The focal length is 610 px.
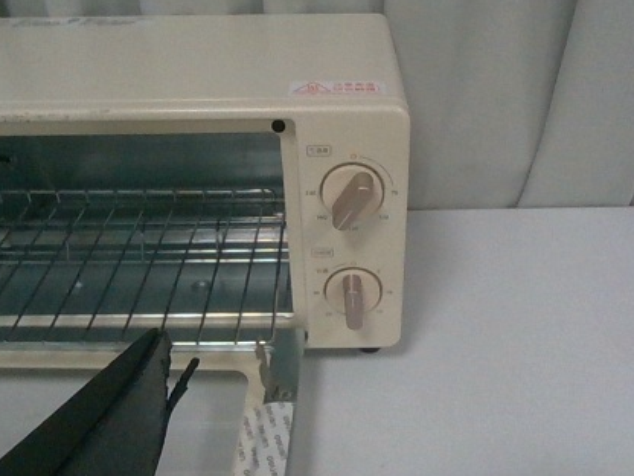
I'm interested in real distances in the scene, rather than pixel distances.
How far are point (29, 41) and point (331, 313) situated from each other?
11.63 inches

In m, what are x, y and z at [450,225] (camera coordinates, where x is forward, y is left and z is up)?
(0.595, -0.132, 0.013)

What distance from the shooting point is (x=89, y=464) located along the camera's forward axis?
0.077 meters

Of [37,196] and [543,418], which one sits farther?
[37,196]

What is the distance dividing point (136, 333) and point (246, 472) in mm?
122

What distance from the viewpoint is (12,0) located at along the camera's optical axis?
1.681 ft

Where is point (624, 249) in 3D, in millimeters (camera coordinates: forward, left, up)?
(557, -288, -11)

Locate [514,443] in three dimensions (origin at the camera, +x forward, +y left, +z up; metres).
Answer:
(0.393, -0.127, -0.131)

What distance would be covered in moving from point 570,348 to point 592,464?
3.98 inches

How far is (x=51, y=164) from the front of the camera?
546 millimetres

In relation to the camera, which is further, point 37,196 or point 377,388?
point 37,196

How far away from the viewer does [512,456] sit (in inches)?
15.16

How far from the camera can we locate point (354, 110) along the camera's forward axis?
12.85 inches

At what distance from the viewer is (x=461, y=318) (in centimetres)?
48.7

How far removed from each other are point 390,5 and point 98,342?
13.28 inches

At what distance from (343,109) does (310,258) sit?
0.334 feet

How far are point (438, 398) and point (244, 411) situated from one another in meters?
0.134

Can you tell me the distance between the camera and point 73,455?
7.4 cm

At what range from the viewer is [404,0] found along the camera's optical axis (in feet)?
1.571

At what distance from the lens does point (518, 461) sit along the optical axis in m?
0.382
